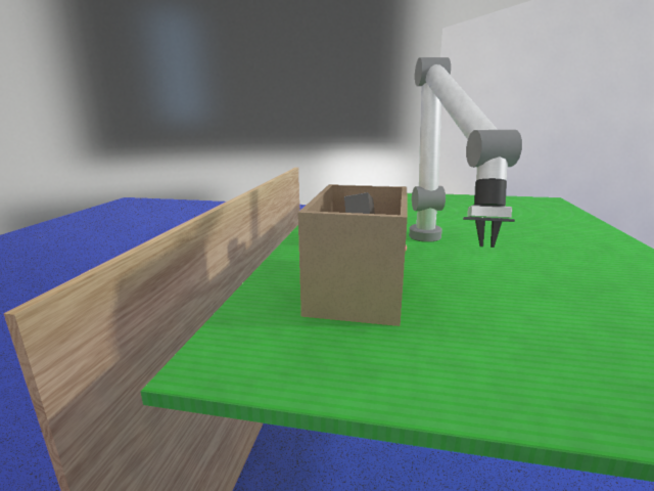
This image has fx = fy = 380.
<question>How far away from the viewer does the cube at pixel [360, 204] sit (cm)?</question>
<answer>The cube at pixel [360, 204] sits about 81.8cm away.</answer>
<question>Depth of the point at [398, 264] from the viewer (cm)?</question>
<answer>The depth is 70.2cm.</answer>
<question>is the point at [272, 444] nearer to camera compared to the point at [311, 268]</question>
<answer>No.</answer>
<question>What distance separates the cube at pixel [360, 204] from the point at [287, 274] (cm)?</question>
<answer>29.0cm or so.</answer>
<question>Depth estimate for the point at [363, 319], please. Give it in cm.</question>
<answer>It's 75.4cm away.</answer>
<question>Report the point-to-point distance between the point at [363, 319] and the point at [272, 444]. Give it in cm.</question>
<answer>Roughly 113.9cm in a straight line.</answer>
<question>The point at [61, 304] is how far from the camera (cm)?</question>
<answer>It's about 63.8cm away.</answer>
